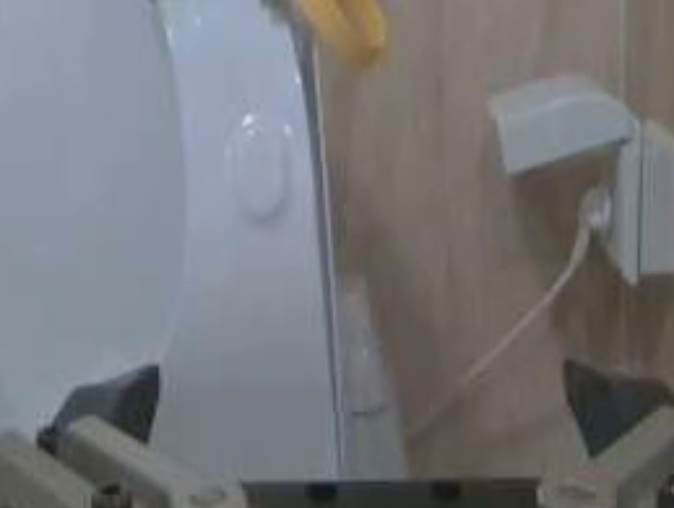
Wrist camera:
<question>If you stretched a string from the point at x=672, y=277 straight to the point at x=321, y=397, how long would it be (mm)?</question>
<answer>383 mm</answer>
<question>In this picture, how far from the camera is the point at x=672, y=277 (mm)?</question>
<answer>740 mm</answer>
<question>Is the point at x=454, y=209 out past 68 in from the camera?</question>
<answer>nope</answer>
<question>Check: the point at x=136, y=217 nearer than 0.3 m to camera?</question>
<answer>nope</answer>
